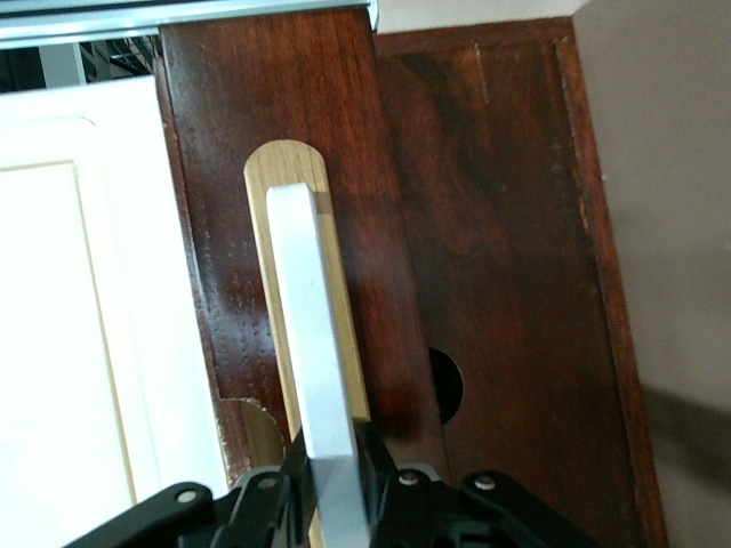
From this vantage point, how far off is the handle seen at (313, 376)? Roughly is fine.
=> 14 centimetres
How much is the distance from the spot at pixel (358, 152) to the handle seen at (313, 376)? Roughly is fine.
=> 9 centimetres
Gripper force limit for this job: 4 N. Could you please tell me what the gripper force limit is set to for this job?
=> The gripper force limit for this job is 4 N.
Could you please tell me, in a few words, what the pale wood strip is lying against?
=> A dark reddish-brown wooden panel
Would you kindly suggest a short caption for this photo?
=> Gripper facing dark wooden furniture
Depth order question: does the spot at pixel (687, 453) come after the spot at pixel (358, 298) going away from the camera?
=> Yes
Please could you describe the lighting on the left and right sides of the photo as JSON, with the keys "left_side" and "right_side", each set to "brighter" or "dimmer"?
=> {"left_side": "brighter", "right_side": "dimmer"}
